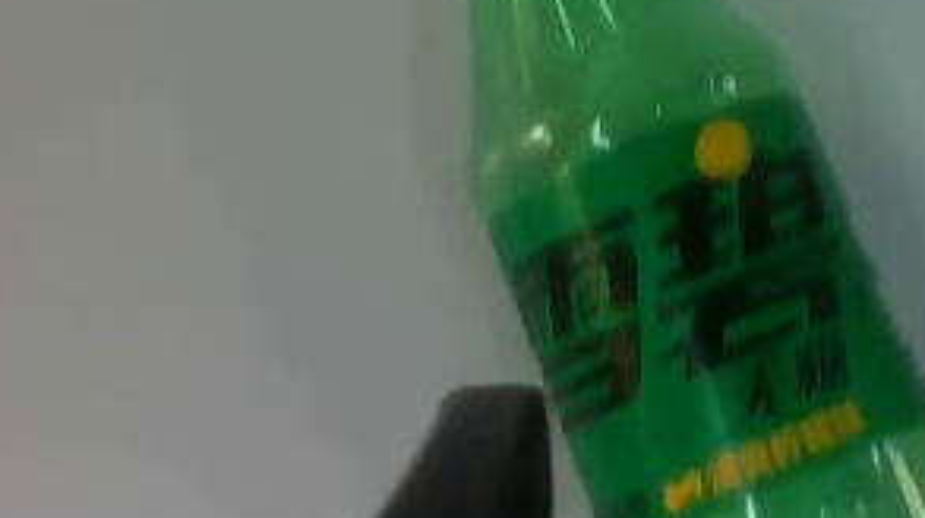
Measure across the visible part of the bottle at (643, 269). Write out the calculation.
Actual size ~ 5.9 cm
Opposite edges: (524, 318), (837, 190)
Size in pixels = sqrt((837 - 524)**2 + (318 - 190)**2) = 338 px
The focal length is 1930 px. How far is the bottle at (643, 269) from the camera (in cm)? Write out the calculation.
Depth = focal length * actual size / size in pixels = 1930 * 5.9 / 338 = 33.7 cm
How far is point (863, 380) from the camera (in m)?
0.320
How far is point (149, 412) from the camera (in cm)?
36.4
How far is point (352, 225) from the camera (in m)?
0.375
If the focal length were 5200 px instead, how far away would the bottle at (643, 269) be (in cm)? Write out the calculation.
Depth = focal length * actual size / size in pixels = 5200 * 5.9 / 338 = 90.8 cm
